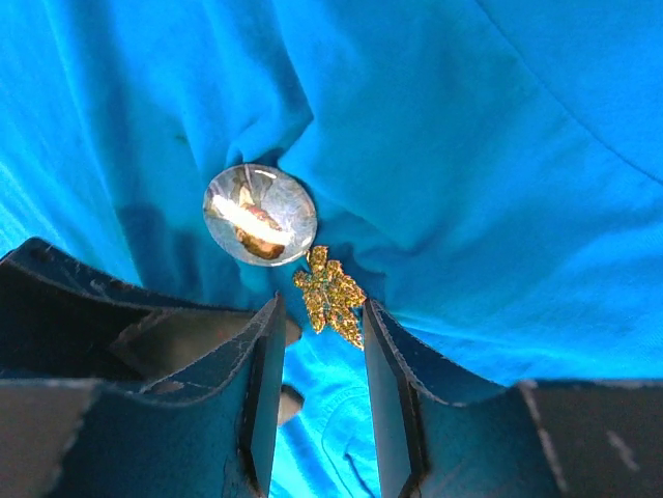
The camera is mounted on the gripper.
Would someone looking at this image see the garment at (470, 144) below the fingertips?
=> No.
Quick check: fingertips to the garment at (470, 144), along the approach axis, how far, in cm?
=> 1.4 cm forward.
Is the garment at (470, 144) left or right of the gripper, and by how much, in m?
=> It's 0.042 m to the right.
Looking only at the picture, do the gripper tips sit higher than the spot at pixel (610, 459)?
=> Yes.
